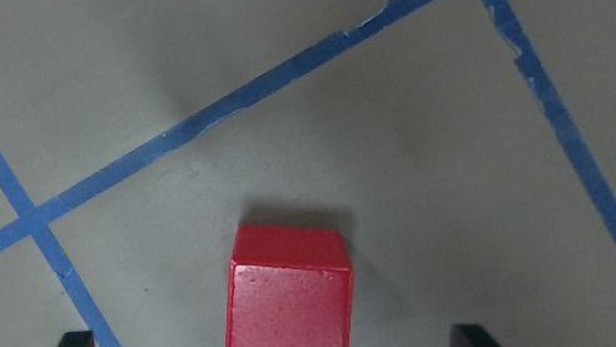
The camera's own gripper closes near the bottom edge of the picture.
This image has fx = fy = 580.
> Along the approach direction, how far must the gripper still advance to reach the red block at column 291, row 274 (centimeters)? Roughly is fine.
5 cm from the fingertips.
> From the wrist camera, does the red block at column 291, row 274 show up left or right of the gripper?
Easy: right.
